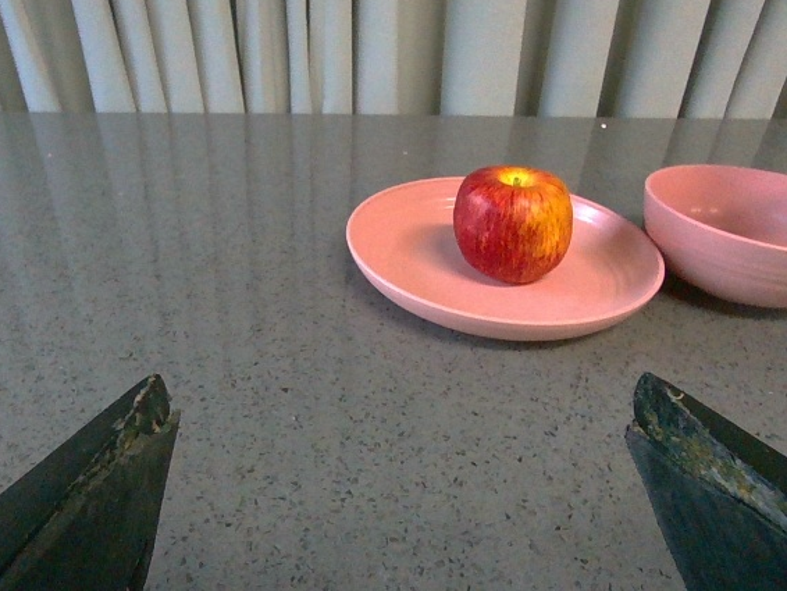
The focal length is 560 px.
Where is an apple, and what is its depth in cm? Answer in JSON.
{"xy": [513, 221], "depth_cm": 31.0}
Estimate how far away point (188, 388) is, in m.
0.270
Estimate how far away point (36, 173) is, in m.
0.526
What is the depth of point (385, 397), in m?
0.264
